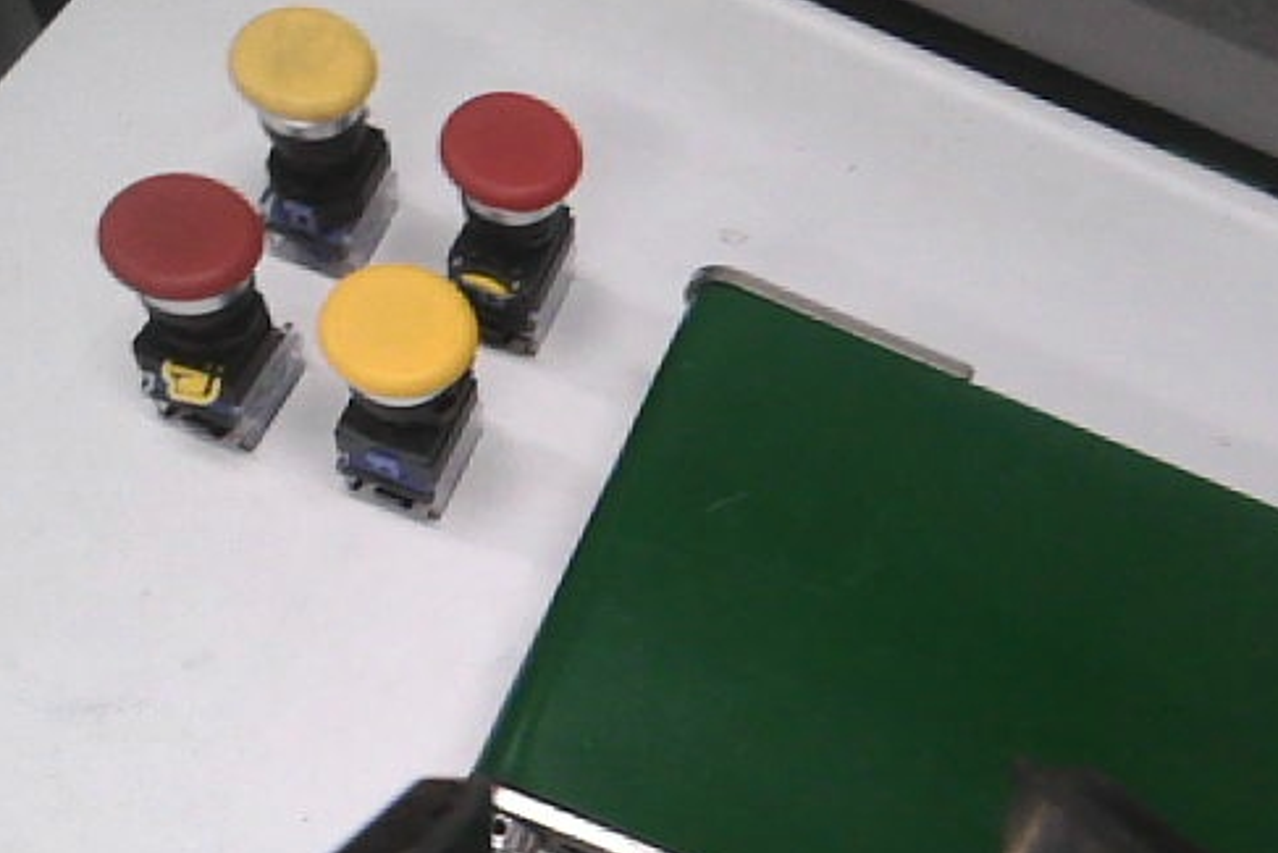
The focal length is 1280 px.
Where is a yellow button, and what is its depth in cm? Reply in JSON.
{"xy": [394, 326], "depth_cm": 31.9}
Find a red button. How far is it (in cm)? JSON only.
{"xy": [179, 234], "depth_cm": 31.7}
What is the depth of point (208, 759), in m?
0.341
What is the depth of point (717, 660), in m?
0.305
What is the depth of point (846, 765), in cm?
30.0
